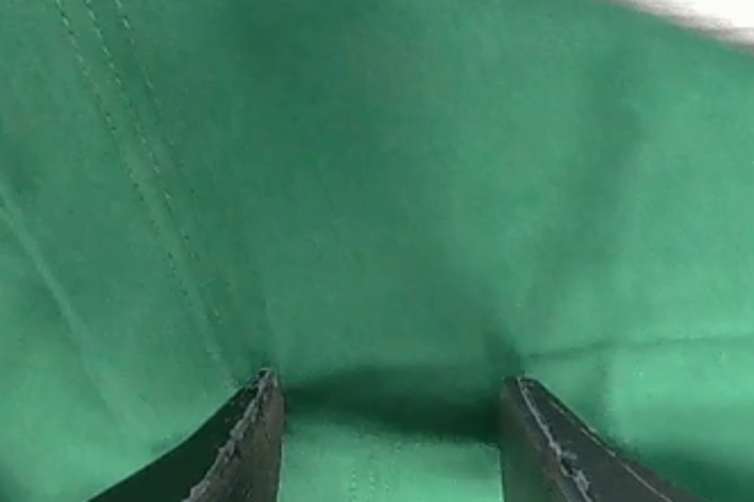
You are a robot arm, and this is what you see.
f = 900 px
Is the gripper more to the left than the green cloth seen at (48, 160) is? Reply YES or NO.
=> NO.
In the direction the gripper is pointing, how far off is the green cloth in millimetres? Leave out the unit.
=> 10
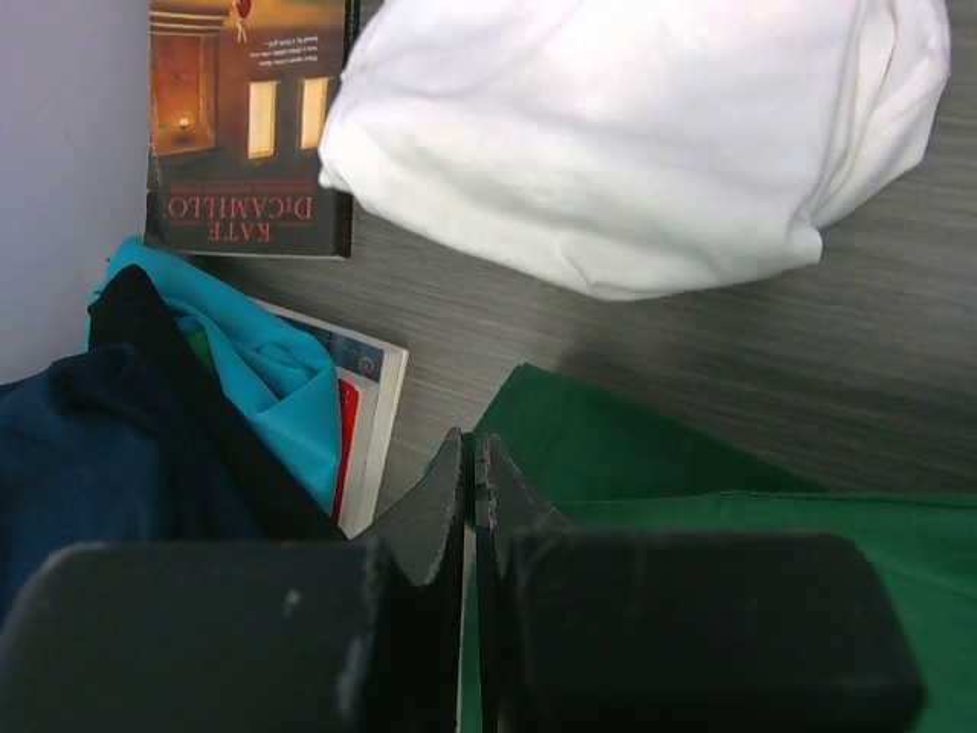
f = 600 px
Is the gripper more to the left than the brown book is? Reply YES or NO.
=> NO.
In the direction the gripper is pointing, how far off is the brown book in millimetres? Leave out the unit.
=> 258
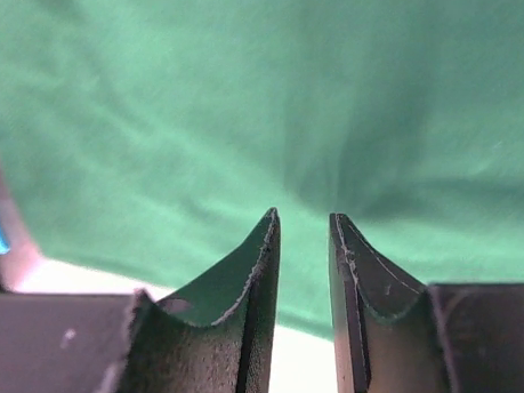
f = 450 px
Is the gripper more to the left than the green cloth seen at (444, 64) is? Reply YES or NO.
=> YES.
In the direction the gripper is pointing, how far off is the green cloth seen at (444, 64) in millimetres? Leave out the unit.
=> 19
